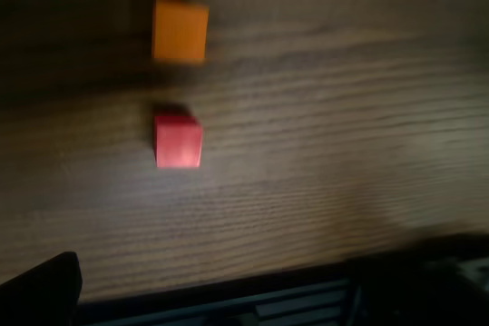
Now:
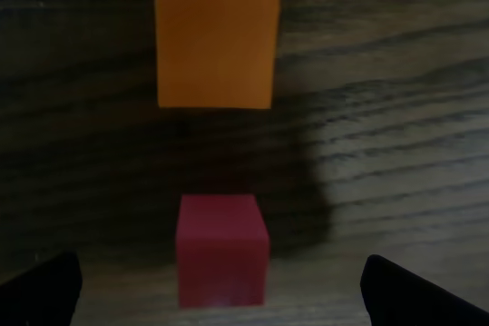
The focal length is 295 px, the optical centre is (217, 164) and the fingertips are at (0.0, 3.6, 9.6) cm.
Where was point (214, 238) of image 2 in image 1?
[176, 125]
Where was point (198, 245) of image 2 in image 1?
[167, 128]
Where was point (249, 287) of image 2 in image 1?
[193, 152]
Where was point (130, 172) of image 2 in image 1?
[126, 99]
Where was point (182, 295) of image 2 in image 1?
[158, 159]
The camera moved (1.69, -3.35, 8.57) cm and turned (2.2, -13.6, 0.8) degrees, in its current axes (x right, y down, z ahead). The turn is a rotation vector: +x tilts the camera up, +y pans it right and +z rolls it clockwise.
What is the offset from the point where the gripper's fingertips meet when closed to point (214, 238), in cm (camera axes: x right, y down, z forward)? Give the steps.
Match in image 1: (176, 125)
Lens distortion: small
Without the rotation = (176, 125) rotated by (-2.2, 13.6, -0.8) degrees = (246, 137)
Parallax in y = 137 - 238 = -101 px
Pixels from centre = 137 - 164 = -27 px
Depth = (focal length × move down - pixels from centre × move ahead) / parallax = (295 × (-3.35) - (-27) × 8.57) / (-101) = (-988.25 - (-231.39)) / (-101) = -756.86 / (-101) = 7.5 cm
Right of the camera = (x - centre x) × depth / focal length = (214 - 217) × 7.5 / 295 = -0.1 cm
Down from the camera = (y - centre y) × depth / focal length = (238 - 164) × 7.5 / 295 = 1.9 cm
Offset = (right, down, depth) - fingertips = (-0.1, 1.9, 7.5) - (0.0, 3.6, 9.6) = (-0.1, -1.7, -2.1) cm
Between the fingers? no
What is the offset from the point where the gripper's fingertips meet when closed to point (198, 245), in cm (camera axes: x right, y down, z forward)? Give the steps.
Match in image 1: (167, 128)
Lens distortion: small
Without the rotation = (167, 128) rotated by (-2.2, 13.6, -0.8) degrees = (237, 140)
Parallax in y = 140 - 245 = -105 px
Pixels from centre = 140 - 164 = -24 px
Depth = (focal length × move down - pixels from centre × move ahead) / parallax = (295 × (-3.35) - (-24) × 8.57) / (-105) = (-988.25 - (-205.68)) / (-105) = -782.57 / (-105) = 7.5 cm
Right of the camera = (x - centre x) × depth / focal length = (198 - 217) × 7.5 / 295 = -0.5 cm
Down from the camera = (y - centre y) × depth / focal length = (245 - 164) × 7.5 / 295 = 2.1 cm
Offset = (right, down, depth) - fingertips = (-0.5, 2.1, 7.5) - (0.0, 3.6, 9.6) = (-0.5, -1.5, -2.1) cm
Between the fingers? no
